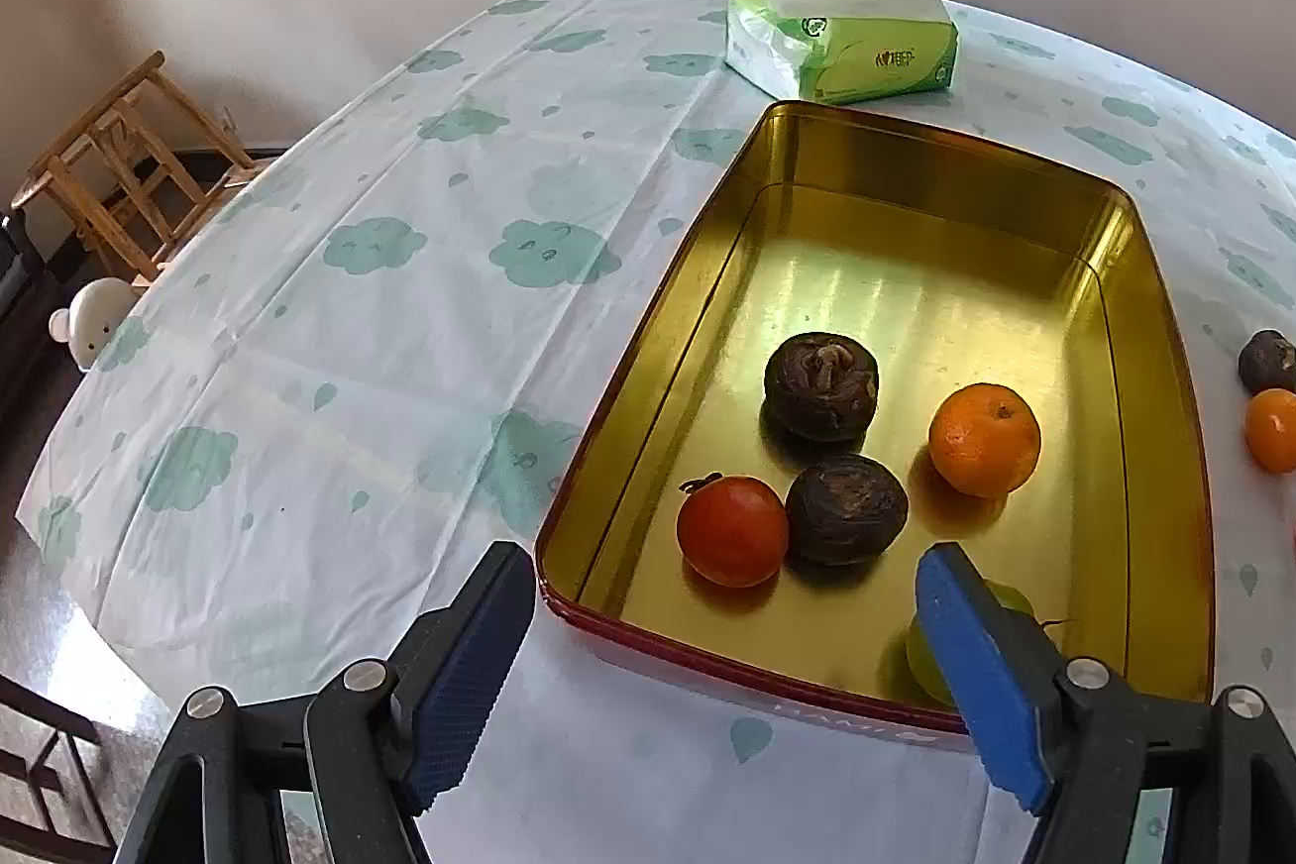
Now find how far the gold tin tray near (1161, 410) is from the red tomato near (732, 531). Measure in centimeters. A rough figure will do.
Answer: 16
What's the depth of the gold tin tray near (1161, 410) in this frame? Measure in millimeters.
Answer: 176
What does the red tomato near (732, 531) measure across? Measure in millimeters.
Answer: 31
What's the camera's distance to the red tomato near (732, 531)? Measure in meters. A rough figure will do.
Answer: 0.16
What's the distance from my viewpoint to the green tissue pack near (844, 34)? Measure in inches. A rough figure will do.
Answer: 13
